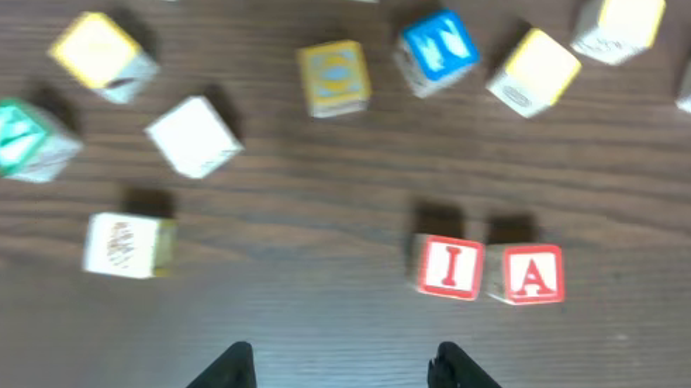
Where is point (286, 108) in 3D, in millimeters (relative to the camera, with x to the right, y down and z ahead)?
(-34, -49, 264)

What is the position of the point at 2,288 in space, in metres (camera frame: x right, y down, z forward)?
(-0.191, 0.053, 0.248)

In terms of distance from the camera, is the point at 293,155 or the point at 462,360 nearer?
the point at 462,360

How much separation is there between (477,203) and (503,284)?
51 mm

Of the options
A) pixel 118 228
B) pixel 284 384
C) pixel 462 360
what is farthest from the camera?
pixel 284 384

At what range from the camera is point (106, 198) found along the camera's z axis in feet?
0.836

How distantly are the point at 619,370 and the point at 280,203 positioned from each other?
0.220m

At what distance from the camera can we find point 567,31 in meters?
0.276

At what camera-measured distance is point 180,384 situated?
25.0 cm

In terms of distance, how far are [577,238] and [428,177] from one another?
9.5 cm

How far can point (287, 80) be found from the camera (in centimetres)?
26.5

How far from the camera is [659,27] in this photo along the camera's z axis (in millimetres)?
279

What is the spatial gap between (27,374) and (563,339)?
0.996 feet

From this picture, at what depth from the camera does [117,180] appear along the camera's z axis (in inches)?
10.07

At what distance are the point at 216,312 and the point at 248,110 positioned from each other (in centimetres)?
11.6

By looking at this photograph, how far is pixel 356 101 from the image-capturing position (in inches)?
9.58

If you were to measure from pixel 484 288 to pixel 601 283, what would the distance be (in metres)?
0.070

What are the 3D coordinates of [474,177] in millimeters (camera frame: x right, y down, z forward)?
(75, -9, 266)

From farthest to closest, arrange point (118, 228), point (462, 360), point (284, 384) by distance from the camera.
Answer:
point (284, 384) > point (118, 228) > point (462, 360)

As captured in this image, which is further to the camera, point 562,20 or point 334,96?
point 562,20

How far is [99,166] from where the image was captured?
0.839 feet

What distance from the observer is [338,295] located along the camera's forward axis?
0.258 m

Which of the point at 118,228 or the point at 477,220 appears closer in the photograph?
the point at 118,228
